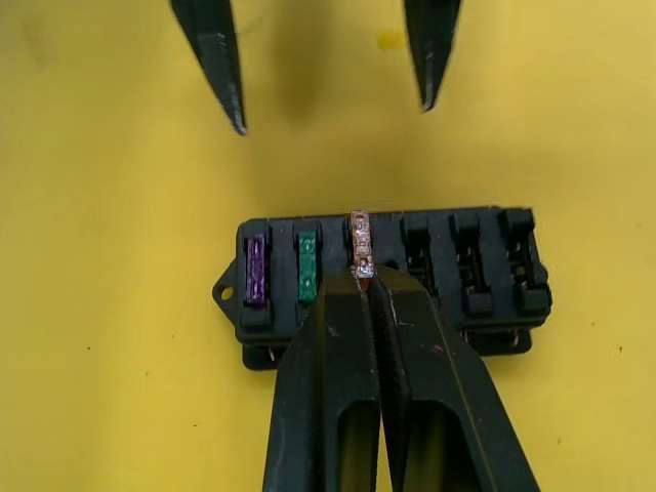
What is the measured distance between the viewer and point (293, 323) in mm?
113

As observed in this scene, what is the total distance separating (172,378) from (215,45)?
10.5 centimetres

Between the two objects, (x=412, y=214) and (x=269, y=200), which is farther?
(x=269, y=200)

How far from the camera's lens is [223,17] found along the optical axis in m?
0.117

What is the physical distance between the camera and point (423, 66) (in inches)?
4.89

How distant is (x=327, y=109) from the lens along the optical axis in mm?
166

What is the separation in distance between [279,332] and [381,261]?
35 millimetres

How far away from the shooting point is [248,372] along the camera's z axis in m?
0.134

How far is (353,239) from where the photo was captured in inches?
4.34

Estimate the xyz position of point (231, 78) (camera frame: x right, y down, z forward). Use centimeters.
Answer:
(-2.9, -5.2, 12.3)

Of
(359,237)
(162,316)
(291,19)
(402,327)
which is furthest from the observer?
(291,19)

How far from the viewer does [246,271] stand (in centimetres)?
11.6

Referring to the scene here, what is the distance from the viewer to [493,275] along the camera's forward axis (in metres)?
0.115

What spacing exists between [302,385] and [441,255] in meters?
0.069

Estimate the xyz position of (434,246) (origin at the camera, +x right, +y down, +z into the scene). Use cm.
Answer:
(3.2, 0.0, 11.8)

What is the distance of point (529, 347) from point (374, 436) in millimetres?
91

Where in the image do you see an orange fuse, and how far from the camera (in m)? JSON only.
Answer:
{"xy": [359, 243], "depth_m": 0.108}

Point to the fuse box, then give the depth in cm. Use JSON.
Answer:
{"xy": [482, 269], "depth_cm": 11.6}
